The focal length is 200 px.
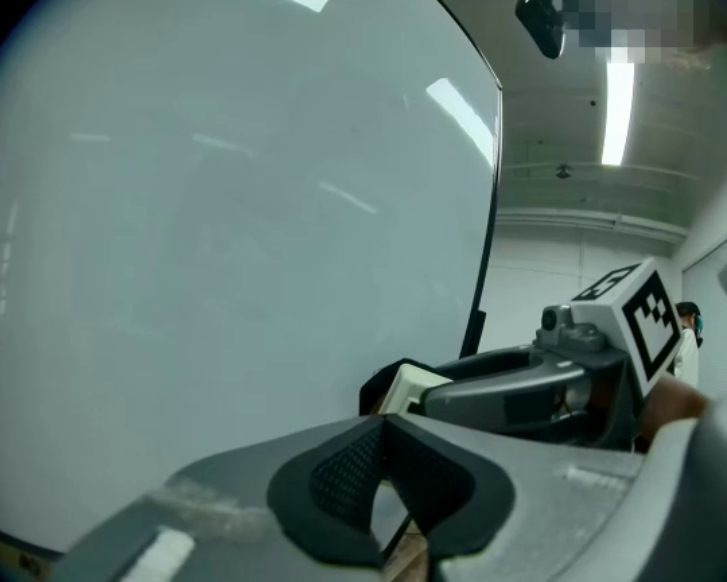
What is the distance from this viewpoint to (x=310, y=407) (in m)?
0.14

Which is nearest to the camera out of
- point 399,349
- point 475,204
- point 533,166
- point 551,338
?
point 551,338

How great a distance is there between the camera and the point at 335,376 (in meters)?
0.16

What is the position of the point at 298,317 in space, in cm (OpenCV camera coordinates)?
(-4.5, 1.8, 13.5)

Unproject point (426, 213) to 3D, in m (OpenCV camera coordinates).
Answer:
(0.065, -0.083, 0.204)

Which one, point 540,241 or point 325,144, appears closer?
point 325,144

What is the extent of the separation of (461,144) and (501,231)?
3158 millimetres

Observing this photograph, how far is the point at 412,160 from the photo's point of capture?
0.18 m

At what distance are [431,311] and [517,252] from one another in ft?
10.19

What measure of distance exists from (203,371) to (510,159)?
364.8 cm

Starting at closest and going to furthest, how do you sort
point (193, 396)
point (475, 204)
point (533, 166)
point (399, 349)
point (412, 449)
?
point (412, 449) → point (193, 396) → point (399, 349) → point (475, 204) → point (533, 166)

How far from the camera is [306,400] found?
14.3 cm

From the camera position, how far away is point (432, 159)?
20.2 centimetres

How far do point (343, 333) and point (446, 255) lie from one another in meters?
0.16

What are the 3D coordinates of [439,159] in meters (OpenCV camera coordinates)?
(0.087, -0.156, 0.210)

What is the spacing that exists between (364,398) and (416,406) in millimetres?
47

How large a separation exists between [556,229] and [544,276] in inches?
28.12

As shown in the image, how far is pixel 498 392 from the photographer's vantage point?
0.292 feet

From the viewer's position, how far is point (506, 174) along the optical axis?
2.42m

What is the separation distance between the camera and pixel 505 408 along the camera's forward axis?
8.5cm

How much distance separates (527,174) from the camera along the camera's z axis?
218.3cm

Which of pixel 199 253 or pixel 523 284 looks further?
pixel 523 284

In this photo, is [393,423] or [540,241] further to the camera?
[540,241]
